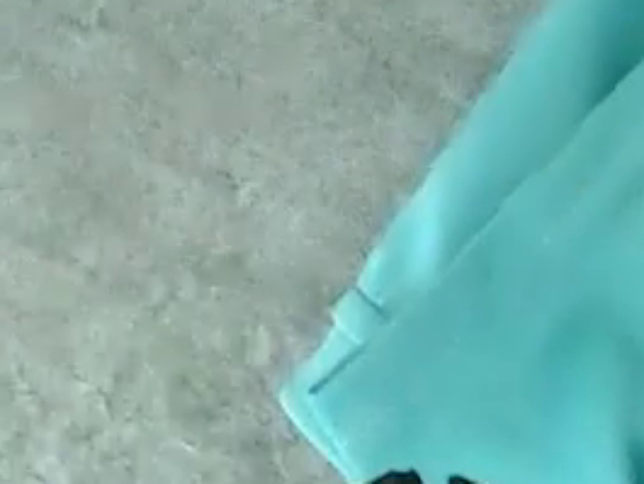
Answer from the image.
Query: For this image, is the camera closer to pixel (6, 227) or not, when compared with pixel (394, 142)? Write 1 for yes and 0 for no.
Result: 0
Query: Where along the depth axis is pixel (241, 254), counting from the camera?
Result: approx. 258 mm
Query: Looking at this photo, would you say pixel (49, 40) is nearer to the camera than pixel (620, 256)? Write 1 for yes and 0 for no.
Result: 0
Query: Distance of pixel (54, 283) from the lens?
Result: approx. 281 mm
Query: Depth reading at pixel (64, 317)?
Result: approx. 279 mm
